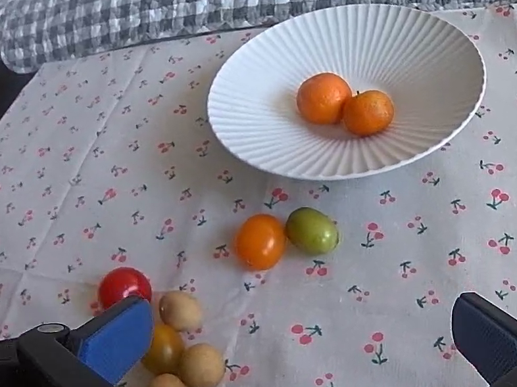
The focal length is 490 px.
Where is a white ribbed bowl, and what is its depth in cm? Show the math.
Position in the image: (250, 115)
Edge pixels: (207, 109), (487, 76)
Apparent span = sqrt((487 - 207)**2 + (109 - 76)**2) = 282 px
True span ~ 21.2 cm
Depth = focal length * true span / apparent span = 490 * 21.2 / 282 = 36.8 cm
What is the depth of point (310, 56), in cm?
42.6
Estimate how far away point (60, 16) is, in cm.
57.8
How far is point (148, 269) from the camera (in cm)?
33.5
